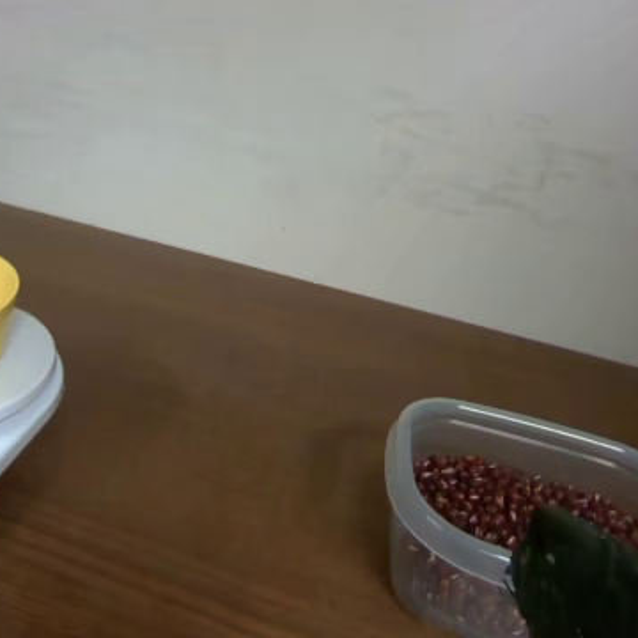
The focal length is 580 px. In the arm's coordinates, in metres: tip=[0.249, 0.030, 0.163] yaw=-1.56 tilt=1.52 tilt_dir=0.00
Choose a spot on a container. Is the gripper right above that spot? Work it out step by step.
Container: at (447, 566)
Going straight down, the gripper lands: below the picture
Gap right in the picture ~ 0.105 m
Gap up in the picture ~ 0.103 m
Picture right, in the arm's axes = (cos(yaw), sin(yaw)) = (cos(-1.56), sin(-1.56)) = (0.011, -1.000)
Picture up, in the arm's axes = (-sin(yaw), cos(yaw)) = (1.000, 0.011)
Move = gap right * picture right + gap up * picture up = 0.105 * (0.011, -1.000) + 0.103 * (1.000, 0.011) = (0.104, -0.104) m
Target = tip + move = (0.249, 0.030) + (0.104, -0.104) = (0.353, -0.074) m
Distance to move = sqrt(0.104**2 + (-0.104)**2) = 0.147 m
Lined up (within 0.02 m)? 0.147 >= 0.02, so no
